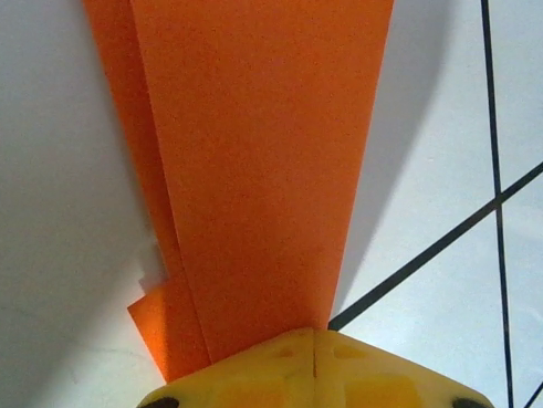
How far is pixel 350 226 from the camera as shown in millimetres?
98

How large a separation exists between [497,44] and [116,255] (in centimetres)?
11.9

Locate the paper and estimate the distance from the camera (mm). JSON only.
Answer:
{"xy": [260, 146], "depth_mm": 81}

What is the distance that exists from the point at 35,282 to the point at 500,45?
132mm

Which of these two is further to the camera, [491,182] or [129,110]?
[491,182]

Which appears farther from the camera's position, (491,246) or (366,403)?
(491,246)

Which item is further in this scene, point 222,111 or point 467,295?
point 467,295

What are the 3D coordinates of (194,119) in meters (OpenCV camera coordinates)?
(-0.013, -0.014, 0.073)

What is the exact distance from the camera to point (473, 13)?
114 millimetres

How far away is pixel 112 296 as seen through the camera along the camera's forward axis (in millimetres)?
70

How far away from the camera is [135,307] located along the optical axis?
0.07 m

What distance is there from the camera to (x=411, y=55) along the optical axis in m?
0.10

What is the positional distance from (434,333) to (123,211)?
0.10m

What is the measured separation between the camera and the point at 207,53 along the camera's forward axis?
0.07m

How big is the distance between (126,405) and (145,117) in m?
0.05

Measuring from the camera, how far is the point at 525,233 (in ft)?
0.50

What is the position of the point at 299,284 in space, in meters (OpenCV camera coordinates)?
(0.006, 0.017, 0.092)

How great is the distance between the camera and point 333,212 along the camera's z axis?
0.309ft
